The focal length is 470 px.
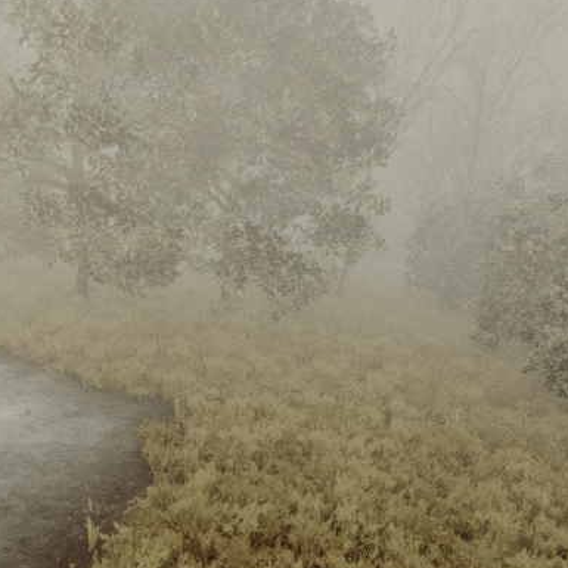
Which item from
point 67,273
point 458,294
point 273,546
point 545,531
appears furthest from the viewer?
point 458,294

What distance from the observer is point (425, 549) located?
5.91 m

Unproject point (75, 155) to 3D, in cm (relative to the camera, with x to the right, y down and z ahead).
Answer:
(-662, -405, 1458)

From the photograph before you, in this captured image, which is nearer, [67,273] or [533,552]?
[533,552]

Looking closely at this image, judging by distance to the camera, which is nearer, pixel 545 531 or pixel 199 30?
pixel 545 531

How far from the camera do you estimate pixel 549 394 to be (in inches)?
488

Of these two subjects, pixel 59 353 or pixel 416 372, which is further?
pixel 416 372

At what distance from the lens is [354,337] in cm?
1559

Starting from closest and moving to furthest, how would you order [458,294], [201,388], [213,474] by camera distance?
[213,474], [201,388], [458,294]

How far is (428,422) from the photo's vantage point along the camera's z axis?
9.22 metres

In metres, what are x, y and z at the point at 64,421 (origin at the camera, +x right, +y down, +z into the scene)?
(-3.87, 2.42, 7.71)

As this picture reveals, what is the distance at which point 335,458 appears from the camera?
6.63 meters

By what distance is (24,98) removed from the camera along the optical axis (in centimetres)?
1079

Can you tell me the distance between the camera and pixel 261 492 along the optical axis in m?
5.68

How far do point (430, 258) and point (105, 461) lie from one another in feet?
60.8

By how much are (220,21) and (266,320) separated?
8488mm

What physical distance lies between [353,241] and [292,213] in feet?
6.81

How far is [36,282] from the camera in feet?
49.9

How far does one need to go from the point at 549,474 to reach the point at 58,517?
7.26 meters

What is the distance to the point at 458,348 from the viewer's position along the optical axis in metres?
16.2

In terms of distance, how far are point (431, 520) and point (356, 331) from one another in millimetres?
10258

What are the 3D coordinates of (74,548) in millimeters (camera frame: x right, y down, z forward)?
(-2348, 2973, 4823)

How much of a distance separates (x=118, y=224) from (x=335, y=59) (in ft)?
23.9
